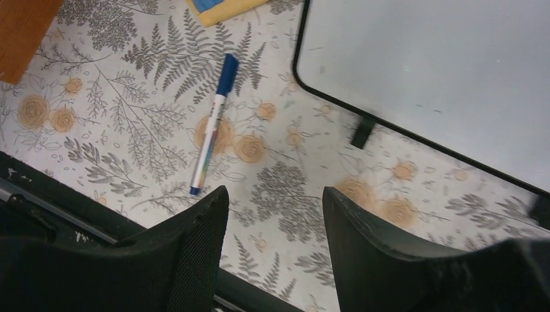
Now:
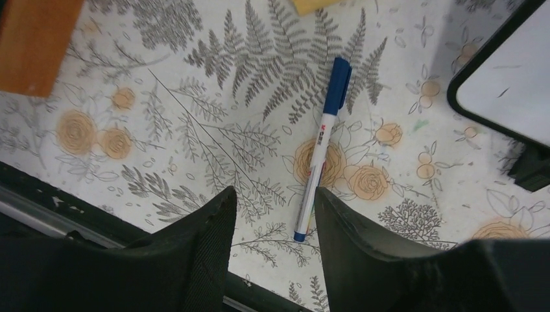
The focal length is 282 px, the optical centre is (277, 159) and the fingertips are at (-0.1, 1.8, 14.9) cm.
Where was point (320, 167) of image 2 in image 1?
[210, 135]
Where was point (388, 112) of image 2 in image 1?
[265, 94]
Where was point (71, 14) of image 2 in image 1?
[42, 24]
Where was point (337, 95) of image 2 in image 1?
[225, 81]
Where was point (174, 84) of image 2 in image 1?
[112, 75]
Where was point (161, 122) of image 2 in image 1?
[99, 103]
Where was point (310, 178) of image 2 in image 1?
[203, 144]
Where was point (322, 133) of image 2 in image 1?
[213, 108]
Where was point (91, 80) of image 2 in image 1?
[51, 72]
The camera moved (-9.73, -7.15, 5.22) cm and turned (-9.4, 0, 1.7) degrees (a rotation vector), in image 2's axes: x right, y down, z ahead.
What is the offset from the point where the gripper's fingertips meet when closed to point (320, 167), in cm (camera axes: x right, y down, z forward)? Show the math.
Match in image 1: (210, 135)
Lens distortion: small
Without the rotation = (210, 135) rotated by (9.4, 0, -1.7) degrees = (207, 89)
Parallax in x = 207 - 320 = -113 px
Pixels from centre = 207 - 277 = -70 px
Depth = (focal length · move right - pixels from centre · move ahead) / parallax = (282 · (-9.73) - (-70) · 5.22) / (-113) = (-2743.86 - (-365.4)) / (-113) = -2378.46 / (-113) = 21.0 cm
Right of the camera = (x - centre x) · depth / focal length = (320 - 277) · 21.0 / 282 = 3.2 cm
Down from the camera = (y - centre y) · depth / focal length = (167 - 159) · 21.0 / 282 = 0.6 cm
From the fingertips = (right, down, depth) - fingertips = (3.2, 0.6, 21.0) - (-0.1, 1.8, 14.9) = (3.3, -1.2, 6.1) cm
Is that point where the fingertips would close? no
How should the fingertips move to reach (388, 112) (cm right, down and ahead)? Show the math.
Match in image 1: (265, 94)
Lens distortion: small
Without the rotation = (265, 94) rotated by (9.4, 0, -1.7) degrees = (262, 43)
Parallax in x = 262 - 388 = -126 px
Pixels from centre = 262 - 277 = -15 px
Depth = (focal length · move right - pixels from centre · move ahead) / parallax = (282 · (-9.73) - (-15) · 5.22) / (-126) = (-2743.86 - (-78.3)) / (-126) = -2665.56 / (-126) = 21.2 cm
Right of the camera = (x - centre x) · depth / focal length = (388 - 277) · 21.2 / 282 = 8.3 cm
Down from the camera = (y - centre y) · depth / focal length = (112 - 159) · 21.2 / 282 = -3.5 cm
From the fingertips = (right, down, depth) - fingertips = (8.3, -3.5, 21.2) - (-0.1, 1.8, 14.9) = (8.4, -5.3, 6.3) cm
Is that point where the fingertips would close? no
